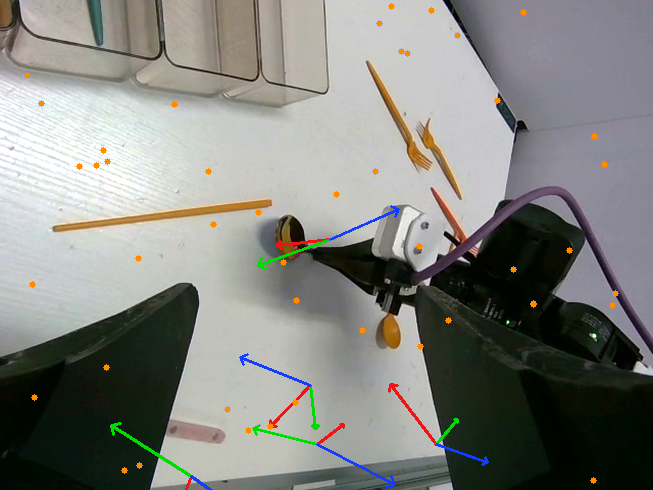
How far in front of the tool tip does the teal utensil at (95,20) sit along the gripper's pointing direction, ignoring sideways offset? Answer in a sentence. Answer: The teal utensil at (95,20) is 22.6 centimetres ahead.
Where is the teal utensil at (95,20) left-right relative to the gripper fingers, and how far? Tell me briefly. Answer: Something like 15.8 centimetres to the left.
